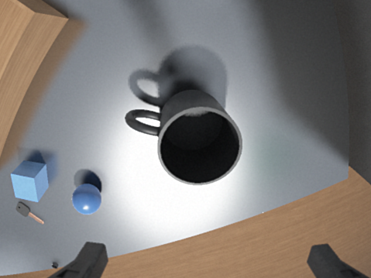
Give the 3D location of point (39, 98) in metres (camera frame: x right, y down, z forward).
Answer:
(-0.188, -0.057, 0.265)

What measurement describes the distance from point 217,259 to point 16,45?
1.445 metres

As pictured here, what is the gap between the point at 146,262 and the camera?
127.8 cm

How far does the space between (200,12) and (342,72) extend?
0.210m

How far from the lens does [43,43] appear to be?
220 mm

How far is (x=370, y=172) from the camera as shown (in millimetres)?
318

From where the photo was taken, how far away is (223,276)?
138.5 cm

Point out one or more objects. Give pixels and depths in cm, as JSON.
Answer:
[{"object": "block", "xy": [29, 180], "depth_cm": 26.4}, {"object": "key", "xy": [26, 211], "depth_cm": 32.5}, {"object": "ball", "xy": [86, 199], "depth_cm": 28.2}, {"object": "mug", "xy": [192, 137], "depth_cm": 29.7}]

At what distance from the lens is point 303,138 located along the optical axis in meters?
0.311

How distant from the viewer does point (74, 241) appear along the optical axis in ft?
1.179

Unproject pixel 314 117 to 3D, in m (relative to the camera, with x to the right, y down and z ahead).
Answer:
(0.181, -0.033, 0.300)

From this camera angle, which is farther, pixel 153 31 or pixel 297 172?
pixel 297 172

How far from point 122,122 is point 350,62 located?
0.350 meters

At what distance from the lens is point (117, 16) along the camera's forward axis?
23.9cm

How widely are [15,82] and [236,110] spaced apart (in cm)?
26.6

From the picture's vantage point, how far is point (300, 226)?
125.8 cm
